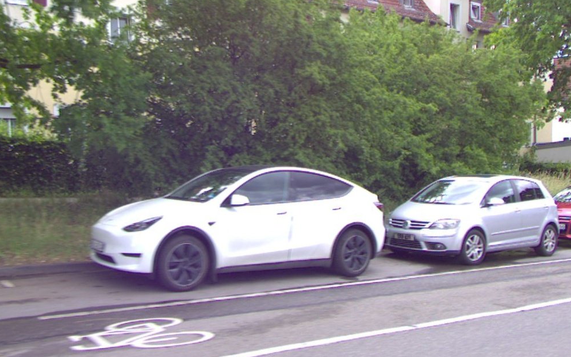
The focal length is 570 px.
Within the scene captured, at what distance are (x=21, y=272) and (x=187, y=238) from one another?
8.68ft

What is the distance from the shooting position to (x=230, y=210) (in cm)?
765

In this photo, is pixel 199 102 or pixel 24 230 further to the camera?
pixel 199 102

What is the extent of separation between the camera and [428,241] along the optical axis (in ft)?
34.1

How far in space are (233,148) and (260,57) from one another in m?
2.06

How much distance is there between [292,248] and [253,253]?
670 millimetres

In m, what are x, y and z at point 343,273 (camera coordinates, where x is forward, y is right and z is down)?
(8.82, 0.86, 1.39)

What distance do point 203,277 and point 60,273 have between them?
2.11 metres

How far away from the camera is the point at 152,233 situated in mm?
6902

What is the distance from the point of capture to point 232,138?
12397 millimetres

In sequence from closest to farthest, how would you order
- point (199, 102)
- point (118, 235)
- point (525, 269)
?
1. point (118, 235)
2. point (525, 269)
3. point (199, 102)

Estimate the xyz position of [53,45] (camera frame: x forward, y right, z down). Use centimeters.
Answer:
(1191, -510, -281)

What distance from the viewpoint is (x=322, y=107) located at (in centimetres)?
1245

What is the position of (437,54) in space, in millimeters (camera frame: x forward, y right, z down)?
(16269, 4123, -3274)

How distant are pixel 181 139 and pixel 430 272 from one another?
20.2 ft

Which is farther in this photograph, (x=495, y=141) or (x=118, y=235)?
(x=495, y=141)

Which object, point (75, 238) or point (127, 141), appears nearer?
point (75, 238)

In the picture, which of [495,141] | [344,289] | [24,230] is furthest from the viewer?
[495,141]

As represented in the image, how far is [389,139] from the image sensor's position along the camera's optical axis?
1441 cm

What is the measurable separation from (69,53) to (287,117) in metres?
4.64

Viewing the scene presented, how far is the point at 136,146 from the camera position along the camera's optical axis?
1178 centimetres

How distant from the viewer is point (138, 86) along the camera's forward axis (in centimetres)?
1175

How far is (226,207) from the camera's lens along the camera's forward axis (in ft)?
25.0
